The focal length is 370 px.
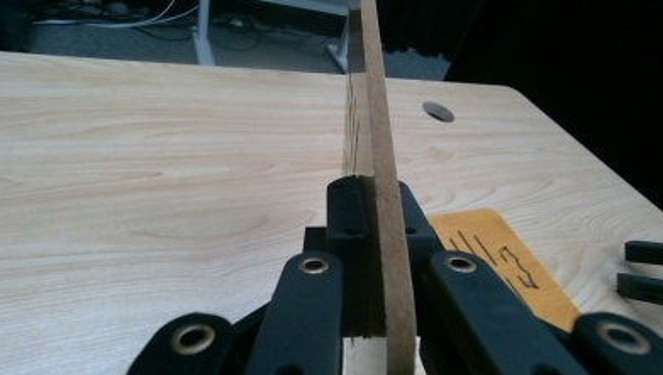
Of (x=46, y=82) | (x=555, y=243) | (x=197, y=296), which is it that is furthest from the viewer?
(x=555, y=243)

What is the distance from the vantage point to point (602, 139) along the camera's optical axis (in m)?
0.921

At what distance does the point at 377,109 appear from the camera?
91 millimetres

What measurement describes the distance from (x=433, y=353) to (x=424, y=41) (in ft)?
8.620

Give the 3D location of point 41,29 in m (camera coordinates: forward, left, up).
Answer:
(1.381, 1.108, 0.603)

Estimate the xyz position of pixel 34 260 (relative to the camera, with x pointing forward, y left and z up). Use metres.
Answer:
(0.221, 0.182, -0.045)

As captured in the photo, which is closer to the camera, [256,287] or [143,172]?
[256,287]

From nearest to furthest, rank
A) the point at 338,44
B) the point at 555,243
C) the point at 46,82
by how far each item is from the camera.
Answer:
the point at 46,82 < the point at 555,243 < the point at 338,44

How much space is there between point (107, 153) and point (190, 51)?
4.787 feet

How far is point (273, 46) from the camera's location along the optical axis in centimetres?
185.3

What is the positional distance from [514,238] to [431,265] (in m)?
0.332

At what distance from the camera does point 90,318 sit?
209 millimetres

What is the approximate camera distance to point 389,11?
2.199m

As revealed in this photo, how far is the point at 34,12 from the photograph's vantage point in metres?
1.408

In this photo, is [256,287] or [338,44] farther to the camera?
[338,44]

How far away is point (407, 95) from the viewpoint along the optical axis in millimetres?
531

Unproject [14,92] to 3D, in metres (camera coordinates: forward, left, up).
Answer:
(0.312, 0.274, 0.082)

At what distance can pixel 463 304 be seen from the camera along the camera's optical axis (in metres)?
0.062

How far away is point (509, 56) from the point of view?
123.3 cm

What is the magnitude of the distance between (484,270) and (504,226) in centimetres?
33.3

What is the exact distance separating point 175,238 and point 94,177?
83 millimetres

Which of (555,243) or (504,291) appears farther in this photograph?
(555,243)

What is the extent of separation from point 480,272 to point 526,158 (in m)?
0.500
